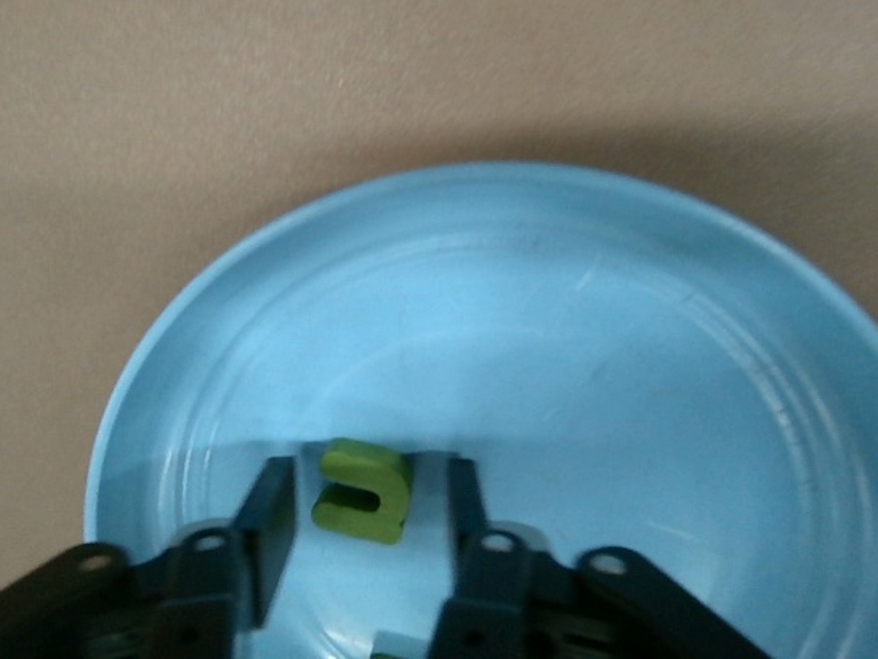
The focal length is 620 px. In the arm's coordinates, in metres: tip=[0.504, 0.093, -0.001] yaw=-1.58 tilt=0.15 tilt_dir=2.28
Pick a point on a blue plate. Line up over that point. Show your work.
Blue plate: at (660, 387)
Spot straight below the gripper: (368, 515)
Error right in the picture ~ 0.073 m
Error up in the picture ~ 0.037 m
Picture right, in the arm's axes = (cos(yaw), sin(yaw)) = (cos(-1.58), sin(-1.58)) = (-0.009, -1.000)
Picture up, in the arm's axes = (-sin(yaw), cos(yaw)) = (1.000, -0.009)
Move = error right * picture right + error up * picture up = 0.073 * (-0.009, -1.000) + 0.037 * (1.000, -0.009) = (0.036, -0.073) m
Target = tip + move = (0.504, 0.093) + (0.036, -0.073) = (0.540, 0.020) m
Distance to move = sqrt(0.036**2 + (-0.073)**2) = 0.081 m
Lined up to begin with (within 0.02 m)? 0.081 >= 0.02, so no
